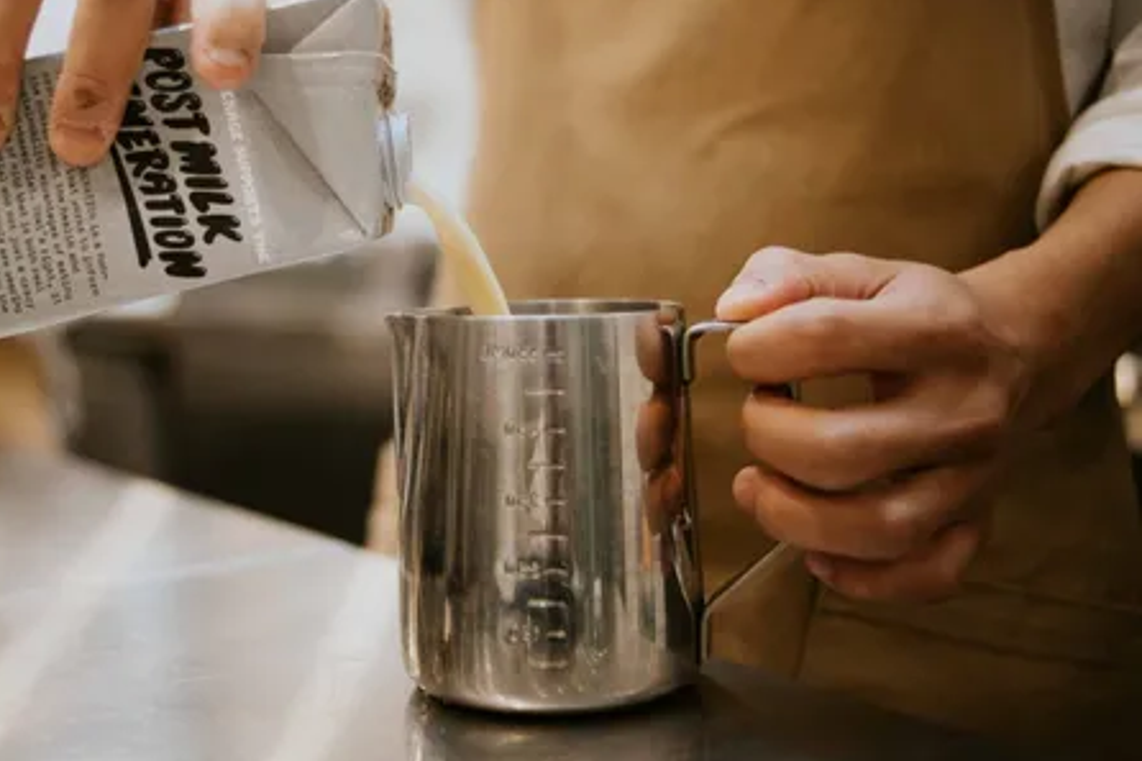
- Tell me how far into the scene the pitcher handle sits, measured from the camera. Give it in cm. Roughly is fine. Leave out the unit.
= 61
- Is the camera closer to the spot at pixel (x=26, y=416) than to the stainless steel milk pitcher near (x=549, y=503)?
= no
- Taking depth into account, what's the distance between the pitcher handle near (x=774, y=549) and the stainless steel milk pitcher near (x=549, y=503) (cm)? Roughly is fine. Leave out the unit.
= 8
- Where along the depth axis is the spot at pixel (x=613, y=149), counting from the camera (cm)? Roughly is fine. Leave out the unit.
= 83
